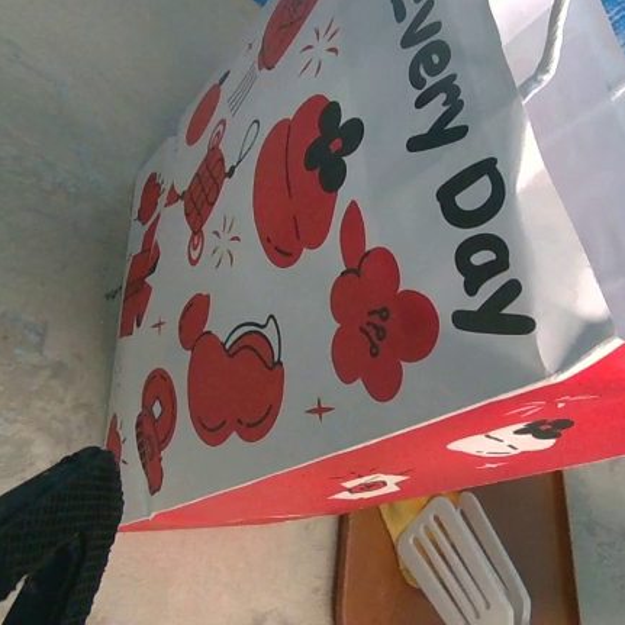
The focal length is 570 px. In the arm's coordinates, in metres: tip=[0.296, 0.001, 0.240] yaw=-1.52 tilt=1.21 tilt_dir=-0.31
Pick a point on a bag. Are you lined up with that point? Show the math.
Bag: at (409, 284)
Spot straight below the gripper: (4, 581)
Gap right in the picture ~ 0.022 m
Gap up in the picture ~ 0.053 m
Picture right, in the arm's axes = (cos(yaw), sin(yaw)) = (cos(-1.52), sin(-1.52)) = (0.051, -0.999)
Picture up, in the arm's axes = (-sin(yaw), cos(yaw)) = (0.999, 0.051)
Move = gap right * picture right + gap up * picture up = 0.022 * (0.051, -0.999) + 0.053 * (0.999, 0.051) = (0.054, -0.019) m
New position = tip + move = (0.296, 0.001) + (0.054, -0.019) = (0.350, -0.018) m
Length of the move = sqrt(0.054**2 + (-0.019)**2) = 0.057 m
Lined up (within 0.02 m)? 0.057 >= 0.02, so no
